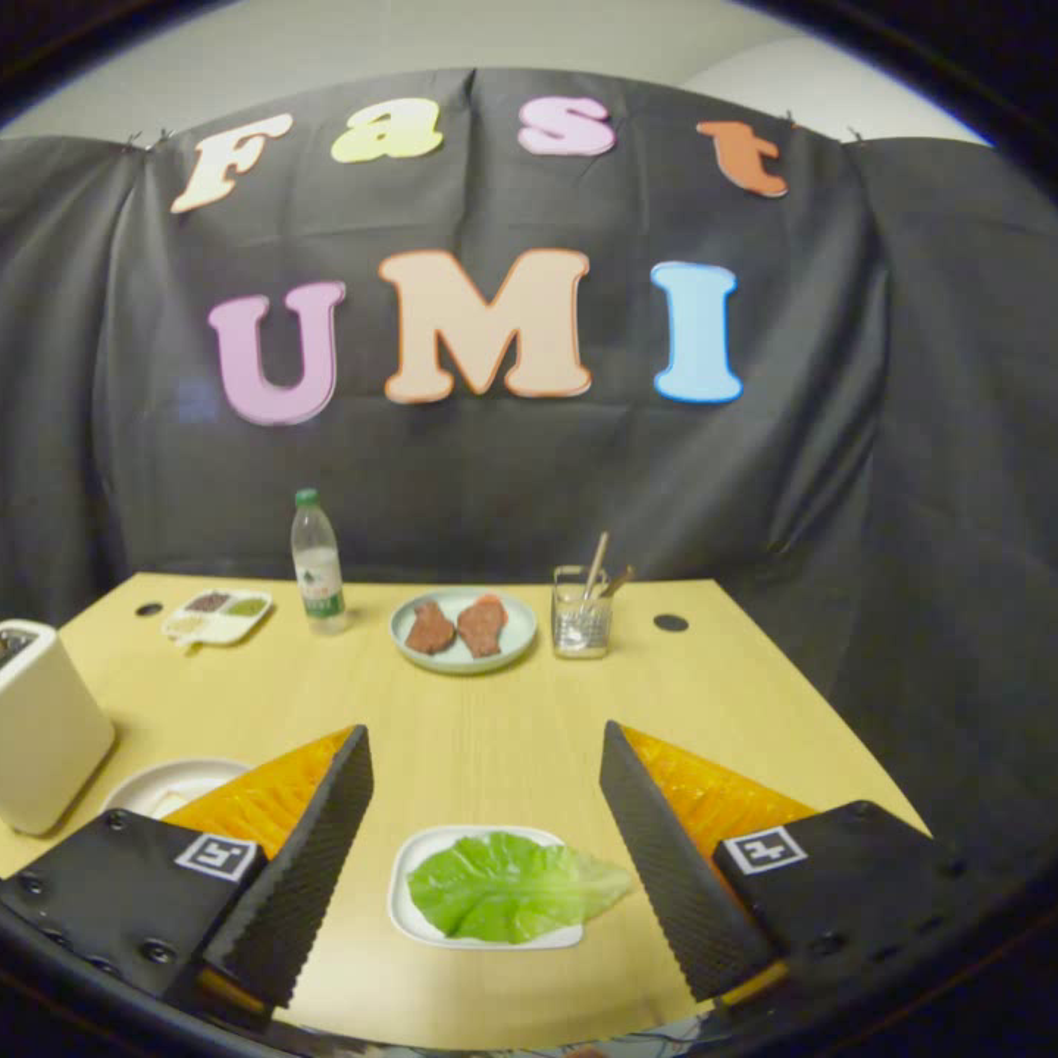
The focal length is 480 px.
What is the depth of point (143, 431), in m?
0.81
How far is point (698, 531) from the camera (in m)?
0.88
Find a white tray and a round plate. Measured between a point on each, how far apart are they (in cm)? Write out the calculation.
White tray: pixel (435, 839), depth ≈ 33.1 cm
Round plate: pixel (456, 659), depth ≈ 61.3 cm
Offset across the image ≈ 11.3 cm
Depth offset = 61.3 - 33.1 = 28.2 cm
Straight-line distance = √(offset across the image² + depth offset²) = √(11.3² + 28.2²) = 30.4 cm
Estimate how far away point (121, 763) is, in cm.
35.0
